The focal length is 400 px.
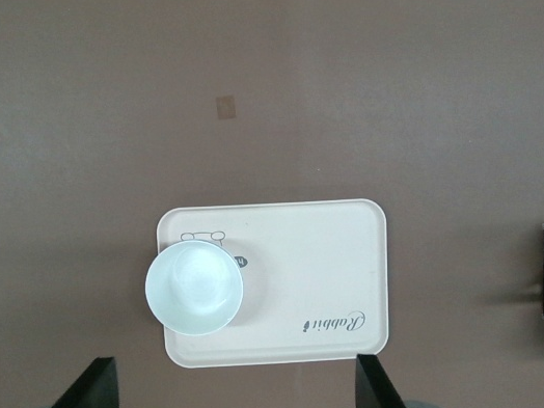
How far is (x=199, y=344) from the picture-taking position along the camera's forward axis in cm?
55.0

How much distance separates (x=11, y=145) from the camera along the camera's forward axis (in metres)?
0.524

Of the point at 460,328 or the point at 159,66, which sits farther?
the point at 460,328

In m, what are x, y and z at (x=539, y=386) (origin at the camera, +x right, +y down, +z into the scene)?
(0.383, 0.262, 0.574)

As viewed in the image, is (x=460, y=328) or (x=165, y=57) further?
(x=460, y=328)

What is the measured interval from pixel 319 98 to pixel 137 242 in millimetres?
310

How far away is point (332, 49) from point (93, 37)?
312 mm

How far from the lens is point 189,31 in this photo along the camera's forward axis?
52.3cm

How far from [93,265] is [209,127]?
24.4 centimetres

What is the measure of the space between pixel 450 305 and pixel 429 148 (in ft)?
0.721

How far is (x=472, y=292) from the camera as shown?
22.11 inches

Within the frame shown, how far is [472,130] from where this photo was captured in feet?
1.792

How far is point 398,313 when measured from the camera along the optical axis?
559 millimetres

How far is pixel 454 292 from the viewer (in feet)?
1.839

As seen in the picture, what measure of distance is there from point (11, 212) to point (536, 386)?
771 millimetres

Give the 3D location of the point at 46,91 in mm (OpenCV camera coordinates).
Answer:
(-297, -147, 521)

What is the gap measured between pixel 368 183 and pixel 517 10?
0.299 meters

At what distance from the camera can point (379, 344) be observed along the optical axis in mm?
558

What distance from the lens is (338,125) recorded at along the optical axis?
53.9 cm

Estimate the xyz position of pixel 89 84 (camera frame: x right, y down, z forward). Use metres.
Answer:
(-0.239, -0.157, 0.523)
